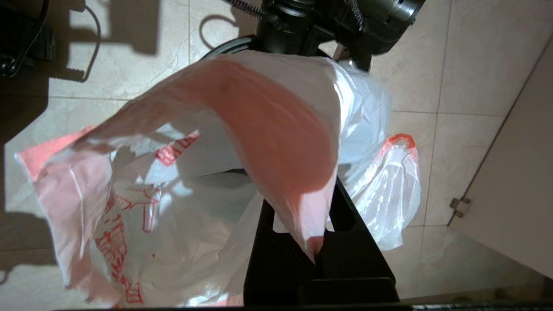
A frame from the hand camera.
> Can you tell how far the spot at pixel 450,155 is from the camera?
722 mm
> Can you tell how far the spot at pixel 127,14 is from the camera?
531 mm
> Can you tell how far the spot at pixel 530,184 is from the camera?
614 mm
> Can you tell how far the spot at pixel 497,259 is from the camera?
797 mm
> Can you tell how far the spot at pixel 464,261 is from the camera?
773 mm
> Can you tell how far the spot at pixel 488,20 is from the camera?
688 mm
